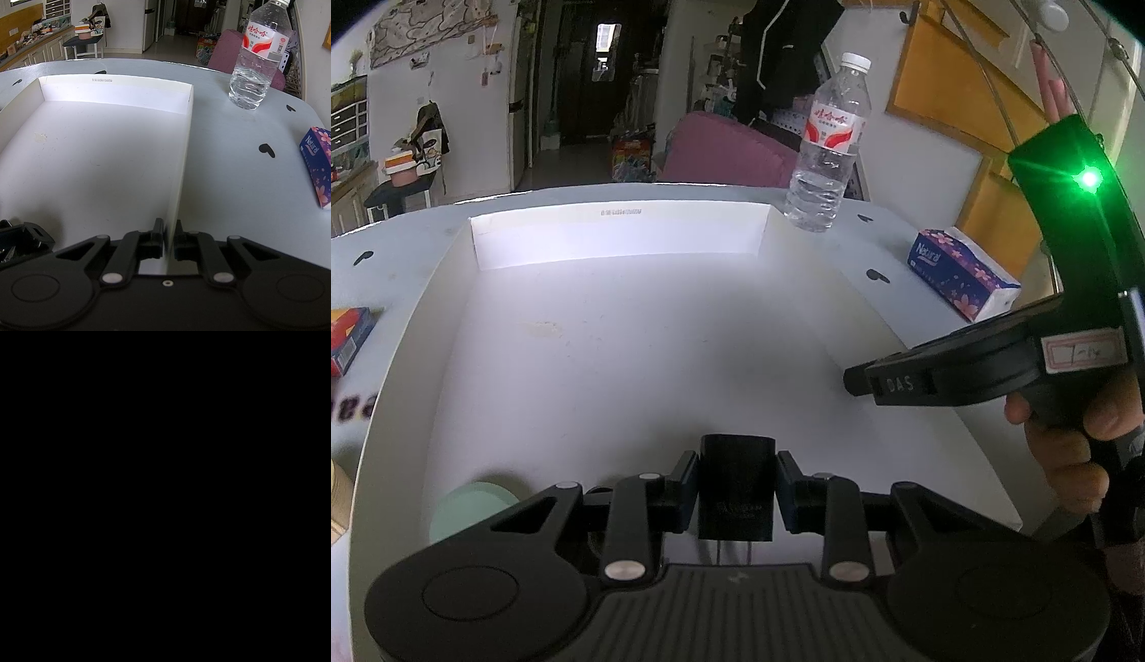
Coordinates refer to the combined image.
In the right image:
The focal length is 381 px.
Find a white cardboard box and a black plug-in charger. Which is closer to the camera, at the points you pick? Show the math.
White cardboard box: pixel (616, 240), depth ≈ 28.8 cm
Black plug-in charger: pixel (736, 489), depth ≈ 13.6 cm
Compare the depths: 13.6 < 28.8
Closer: black plug-in charger
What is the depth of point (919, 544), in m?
0.066
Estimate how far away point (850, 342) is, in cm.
23.8
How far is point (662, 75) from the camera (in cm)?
187.4
